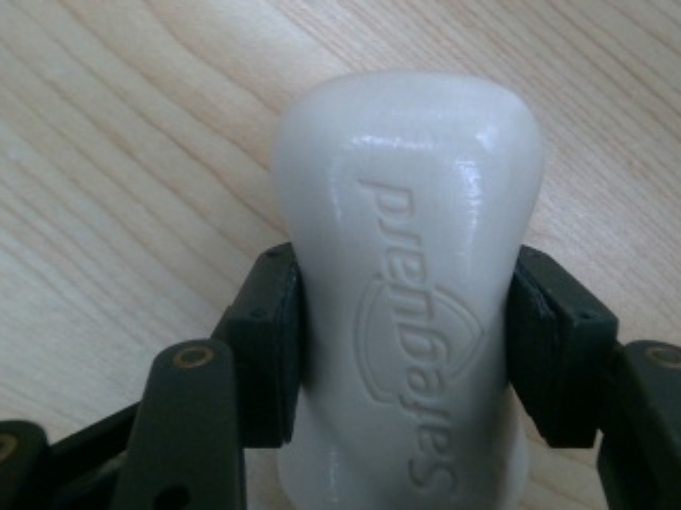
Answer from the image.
Input: Tell me the distance between the camera and pixel [299, 219]. Report lengths in inches.
Output: 3.2in
Input: How far away from the viewer does the white plastic bottle @ [407, 296] sit? Report lengths in inches.
Output: 3.0in
Input: Is pixel [426, 370] less than 5in away from where the picture was taken? Write 1 for yes and 0 for no.
Output: 1
Input: Is the camera more than 9in away from pixel [103, 406]? Write 1 for yes and 0 for no.
Output: 0
Input: Length of the straight line joining the white plastic bottle @ [407, 296] and pixel [103, 406]? Report lengths in inches.
Output: 3.5in
Input: Is the camera more than 6.9in away from pixel [552, 236]? Write 1 for yes and 0 for no.
Output: 0
